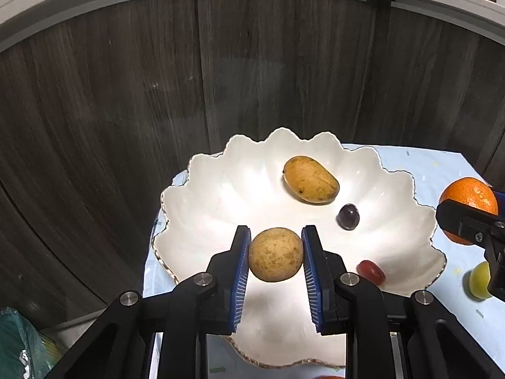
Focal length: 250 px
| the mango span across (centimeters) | 5.3 |
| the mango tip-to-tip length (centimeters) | 7.7 |
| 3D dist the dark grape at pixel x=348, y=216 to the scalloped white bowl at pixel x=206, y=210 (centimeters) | 16.3 |
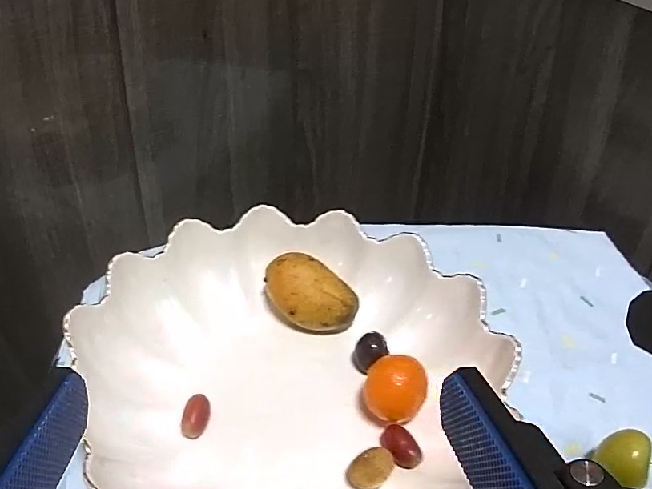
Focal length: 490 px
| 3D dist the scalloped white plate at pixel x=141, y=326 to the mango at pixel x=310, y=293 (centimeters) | 12.4 |
